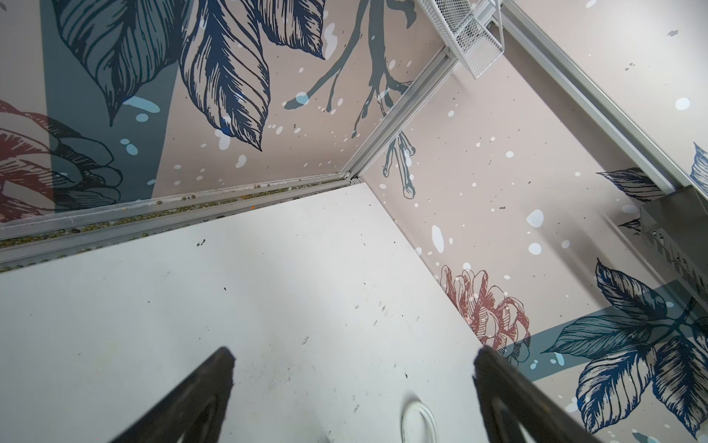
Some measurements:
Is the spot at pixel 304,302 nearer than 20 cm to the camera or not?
no

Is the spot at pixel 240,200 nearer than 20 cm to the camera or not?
no

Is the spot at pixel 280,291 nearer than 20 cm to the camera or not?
no

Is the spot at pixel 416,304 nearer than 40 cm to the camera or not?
no

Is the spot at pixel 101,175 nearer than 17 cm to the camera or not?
no

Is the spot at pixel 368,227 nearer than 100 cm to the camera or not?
yes

